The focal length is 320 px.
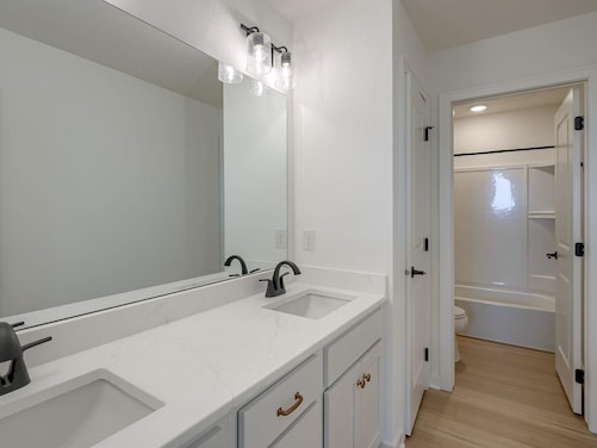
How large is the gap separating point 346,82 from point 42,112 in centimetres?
140

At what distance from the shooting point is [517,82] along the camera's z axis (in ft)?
7.16

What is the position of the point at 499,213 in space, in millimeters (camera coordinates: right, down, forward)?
(2127, -110, 3665)

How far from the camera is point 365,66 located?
1686mm

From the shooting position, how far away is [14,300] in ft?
2.76

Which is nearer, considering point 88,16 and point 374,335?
point 88,16

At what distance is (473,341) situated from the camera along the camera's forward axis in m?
3.32

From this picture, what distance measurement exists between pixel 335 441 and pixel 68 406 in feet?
2.98

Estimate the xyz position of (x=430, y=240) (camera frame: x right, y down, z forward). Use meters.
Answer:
(0.93, 0.11, 2.41)

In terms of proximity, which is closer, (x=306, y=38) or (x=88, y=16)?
(x=88, y=16)

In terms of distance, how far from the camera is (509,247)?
11.8 feet

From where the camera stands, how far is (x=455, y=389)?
243 centimetres

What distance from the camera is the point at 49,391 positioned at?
2.35 feet

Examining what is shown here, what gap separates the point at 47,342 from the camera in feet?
2.73

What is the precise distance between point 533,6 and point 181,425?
257cm

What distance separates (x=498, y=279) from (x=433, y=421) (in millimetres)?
2136

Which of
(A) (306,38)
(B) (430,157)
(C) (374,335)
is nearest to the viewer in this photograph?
(C) (374,335)

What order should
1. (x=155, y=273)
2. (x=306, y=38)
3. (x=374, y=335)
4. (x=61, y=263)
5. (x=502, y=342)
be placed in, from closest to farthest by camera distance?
(x=61, y=263) < (x=155, y=273) < (x=374, y=335) < (x=306, y=38) < (x=502, y=342)

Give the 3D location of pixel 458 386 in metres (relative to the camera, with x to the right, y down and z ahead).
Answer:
(1.14, 1.17, 2.46)

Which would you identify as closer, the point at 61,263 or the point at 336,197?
the point at 61,263

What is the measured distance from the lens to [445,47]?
92.2 inches

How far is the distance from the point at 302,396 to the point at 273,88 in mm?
1508

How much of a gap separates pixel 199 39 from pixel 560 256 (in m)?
2.77
